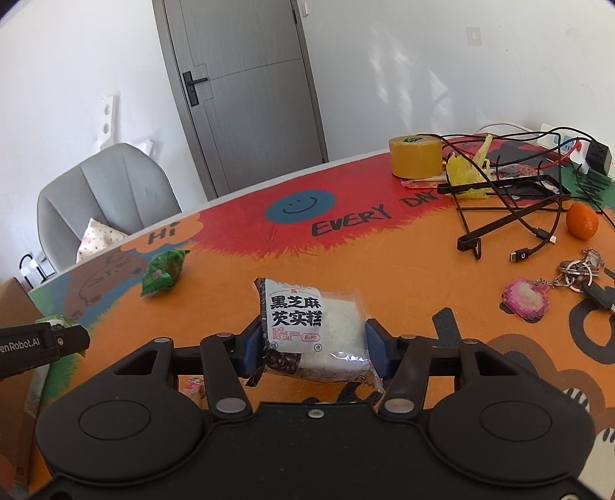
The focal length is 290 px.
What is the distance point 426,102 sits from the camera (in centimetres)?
79.2

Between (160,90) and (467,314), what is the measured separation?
6.053 ft

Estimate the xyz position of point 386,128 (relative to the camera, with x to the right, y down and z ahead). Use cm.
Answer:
(29.4, -51.8, 108.7)

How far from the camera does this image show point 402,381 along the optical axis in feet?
0.219

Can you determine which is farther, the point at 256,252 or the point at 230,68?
the point at 230,68

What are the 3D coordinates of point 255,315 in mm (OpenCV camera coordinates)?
(-49, 50, 226)

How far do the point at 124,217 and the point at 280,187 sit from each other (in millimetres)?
630

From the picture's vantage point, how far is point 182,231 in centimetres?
38.5

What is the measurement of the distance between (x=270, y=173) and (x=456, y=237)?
1739mm

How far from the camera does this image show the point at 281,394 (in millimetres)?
164

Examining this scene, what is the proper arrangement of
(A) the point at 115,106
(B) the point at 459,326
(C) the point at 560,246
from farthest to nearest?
(A) the point at 115,106
(C) the point at 560,246
(B) the point at 459,326

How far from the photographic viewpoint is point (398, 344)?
0.313ft

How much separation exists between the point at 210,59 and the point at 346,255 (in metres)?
1.706

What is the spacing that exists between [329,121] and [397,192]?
58.48 inches

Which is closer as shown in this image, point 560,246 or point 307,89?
point 560,246

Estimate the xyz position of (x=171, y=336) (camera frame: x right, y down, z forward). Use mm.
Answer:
(-126, 72, 220)

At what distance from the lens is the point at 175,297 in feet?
0.862

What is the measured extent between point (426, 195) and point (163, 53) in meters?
1.748

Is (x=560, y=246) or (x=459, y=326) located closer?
(x=459, y=326)

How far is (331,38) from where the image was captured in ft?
3.809

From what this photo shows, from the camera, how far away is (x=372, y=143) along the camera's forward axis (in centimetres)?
125.8

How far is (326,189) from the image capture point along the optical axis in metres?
0.401

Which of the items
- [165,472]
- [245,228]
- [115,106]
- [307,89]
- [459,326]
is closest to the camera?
[165,472]
